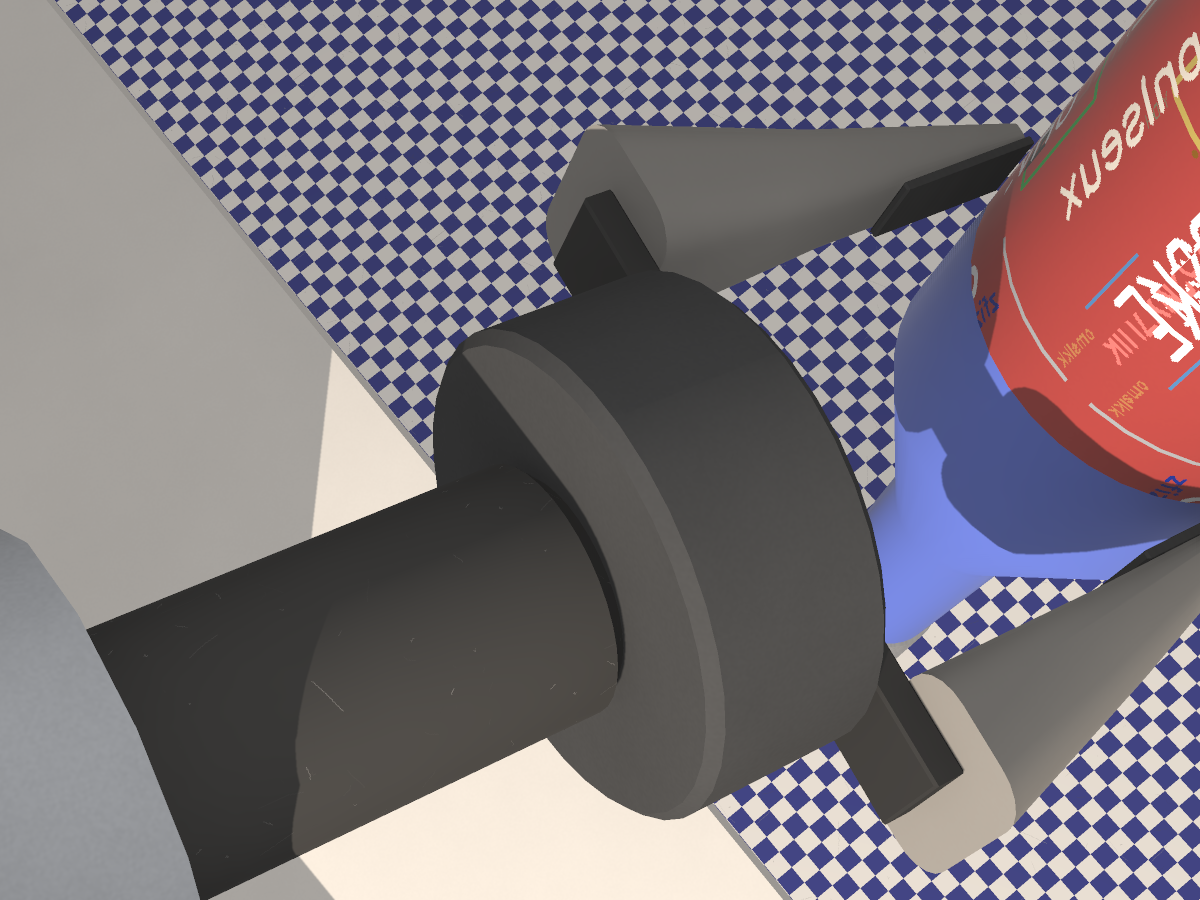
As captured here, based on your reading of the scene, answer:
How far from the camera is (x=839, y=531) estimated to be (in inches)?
11.92

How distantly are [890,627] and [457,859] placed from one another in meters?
0.159

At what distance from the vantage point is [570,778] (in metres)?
0.580

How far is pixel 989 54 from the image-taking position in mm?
1498

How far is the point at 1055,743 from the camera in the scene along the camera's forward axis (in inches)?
12.61

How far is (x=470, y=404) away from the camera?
0.333 metres

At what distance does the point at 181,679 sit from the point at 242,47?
1.357 m

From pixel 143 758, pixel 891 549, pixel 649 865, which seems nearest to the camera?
pixel 143 758

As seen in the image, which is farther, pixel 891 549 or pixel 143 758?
pixel 891 549

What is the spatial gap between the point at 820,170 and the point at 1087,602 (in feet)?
0.288

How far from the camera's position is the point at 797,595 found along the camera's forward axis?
11.81 inches

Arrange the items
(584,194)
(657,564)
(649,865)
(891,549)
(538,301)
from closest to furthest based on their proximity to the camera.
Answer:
(657,564) < (584,194) < (891,549) < (649,865) < (538,301)

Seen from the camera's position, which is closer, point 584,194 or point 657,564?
point 657,564

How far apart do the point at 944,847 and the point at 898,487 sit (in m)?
0.120

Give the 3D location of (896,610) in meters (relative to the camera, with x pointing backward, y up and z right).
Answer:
(-0.476, -0.037, 0.068)

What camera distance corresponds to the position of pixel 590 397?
0.980ft

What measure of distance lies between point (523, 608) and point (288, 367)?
0.343 m

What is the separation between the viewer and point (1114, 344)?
0.342 metres

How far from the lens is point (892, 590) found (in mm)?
470

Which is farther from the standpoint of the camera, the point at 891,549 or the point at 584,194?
the point at 891,549

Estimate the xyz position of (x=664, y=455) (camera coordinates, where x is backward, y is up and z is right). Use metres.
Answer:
(-0.295, -0.001, 0.009)

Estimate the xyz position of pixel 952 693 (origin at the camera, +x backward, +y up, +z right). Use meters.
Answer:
(-0.316, -0.037, 0.054)

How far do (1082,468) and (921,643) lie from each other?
40.13 inches
